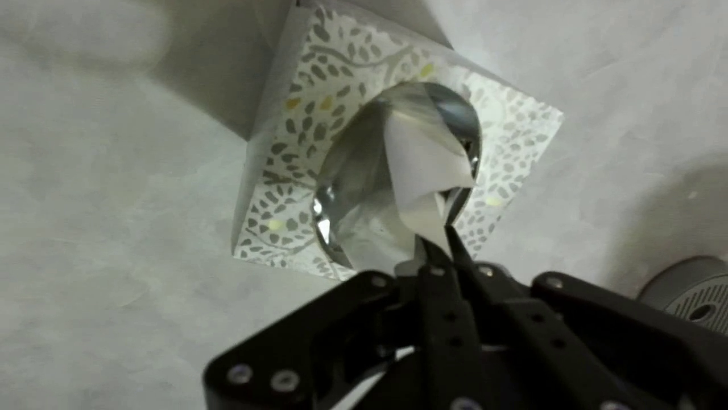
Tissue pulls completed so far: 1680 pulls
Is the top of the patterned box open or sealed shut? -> It is open, with an oval opening in its top.
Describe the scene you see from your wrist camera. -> A tissue box with a leafy print in grey and yellow sits on a pale, mottled surface, with a white tissue sticking out of its oval opening. Your black gripper reaches in from the bottom of the view to the tissue. Part of a grey, rounded object with slots is visible at the right edge.
What's the camera depth reading for the surface at (156, 202)? A rough figure will do. -> Around 31 cm
Check if the tissue at (424, 163) is closer to camera than the surface at (562, 195). -> Yes
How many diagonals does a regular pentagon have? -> A regular pentagon has five diagonals.
checking depth order, the surface at (272, 366) or the surface at (207, 225) nearer the camera? -> The surface at (272, 366)
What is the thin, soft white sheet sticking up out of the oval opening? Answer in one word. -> Tissue
Looking at this photo, what's the depth of the surface at (72, 326)? A rough figure will do. -> Around 35 cm
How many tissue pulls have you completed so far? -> 1680 pulls
